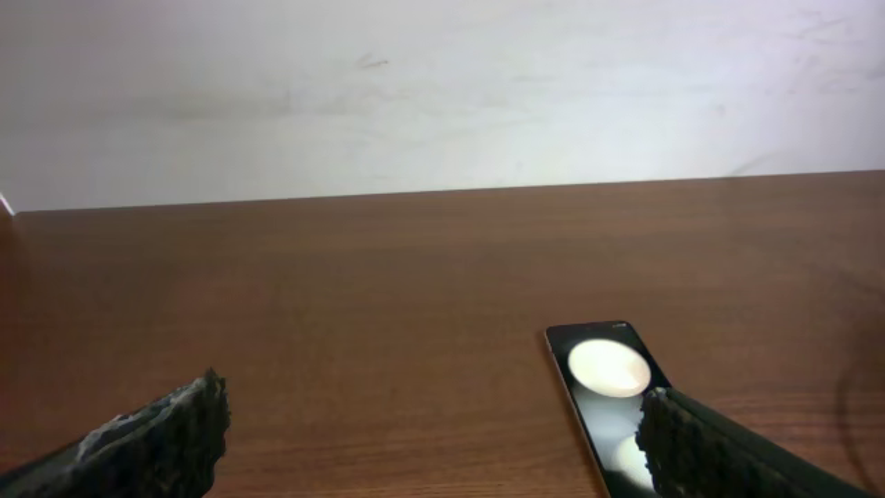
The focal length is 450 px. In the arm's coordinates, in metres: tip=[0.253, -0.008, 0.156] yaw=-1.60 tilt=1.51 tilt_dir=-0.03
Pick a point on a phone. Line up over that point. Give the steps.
Phone: pixel (606, 365)
Where the gripper would land: below the picture
Gap right in the picture ≈ 0.111 m
Gap up in the picture ≈ 0.175 m
Picture right, in the arm's axes = (cos(yaw), sin(yaw)) = (cos(-1.60), sin(-1.60)) = (-0.029, -1.000)
Picture up, in the arm's axes = (-sin(yaw), cos(yaw)) = (1.000, -0.029)
Move = gap right × picture right + gap up × picture up = 0.111 × (-0.029, -1.000) + 0.175 × (1.000, -0.029) = (0.172, -0.116) m
New position = tip + move = (0.253, -0.008) + (0.172, -0.116) = (0.425, -0.124) m
Length of the move = √(0.172² + (-0.116)²) = 0.207 m
Lined up before the move (within 0.02 m)? 0.207 ≥ 0.02, so no
